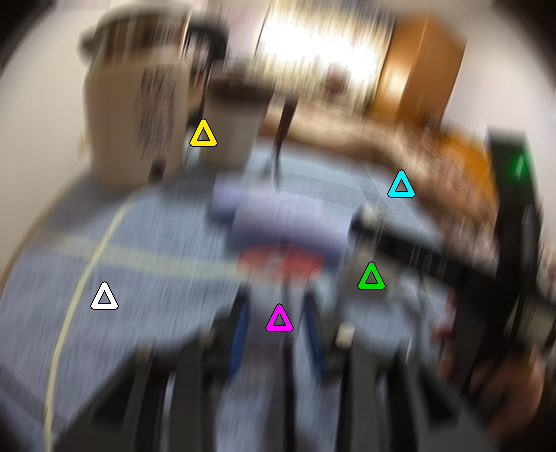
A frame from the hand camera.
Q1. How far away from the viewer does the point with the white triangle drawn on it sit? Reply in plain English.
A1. It's roughly 11.8cm from the lens.

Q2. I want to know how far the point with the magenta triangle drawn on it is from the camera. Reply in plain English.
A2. Maybe 11.6cm.

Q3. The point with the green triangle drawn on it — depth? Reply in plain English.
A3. Its depth is about 17.6cm.

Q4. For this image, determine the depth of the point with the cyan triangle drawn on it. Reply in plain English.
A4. 54.1cm.

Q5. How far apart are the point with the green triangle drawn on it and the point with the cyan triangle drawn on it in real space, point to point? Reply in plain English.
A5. 50.7cm

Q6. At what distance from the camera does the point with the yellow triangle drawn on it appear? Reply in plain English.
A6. The camera is 24.7cm from the point with the yellow triangle drawn on it.

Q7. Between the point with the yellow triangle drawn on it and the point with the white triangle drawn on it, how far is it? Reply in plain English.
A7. Approximately 22.5cm.

